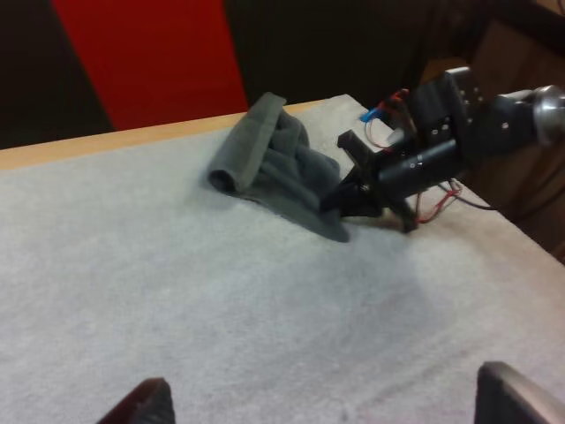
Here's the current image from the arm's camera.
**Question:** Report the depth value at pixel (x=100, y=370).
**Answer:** 40.8 centimeters

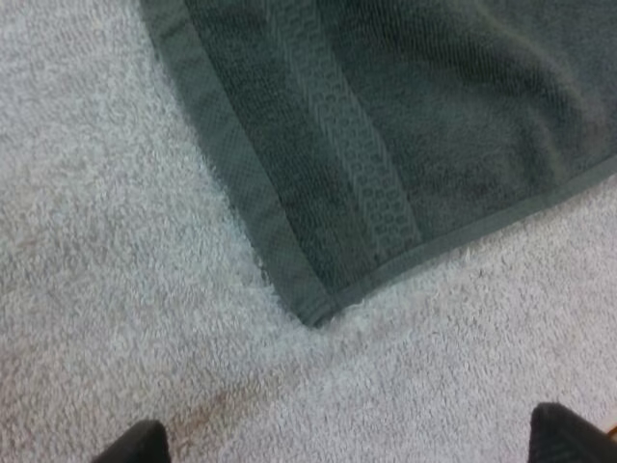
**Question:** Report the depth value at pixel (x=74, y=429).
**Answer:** 19.6 centimeters

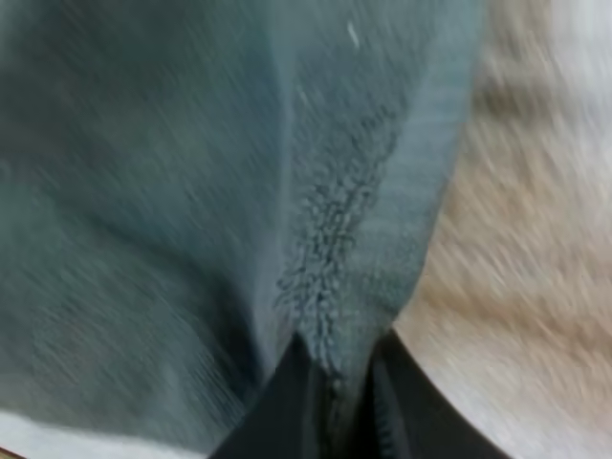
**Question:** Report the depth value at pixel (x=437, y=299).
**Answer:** 22.9 centimeters

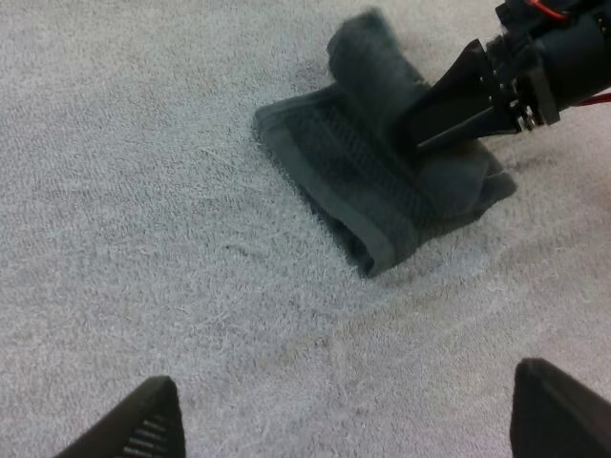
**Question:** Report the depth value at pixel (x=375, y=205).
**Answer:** 35.1 centimeters

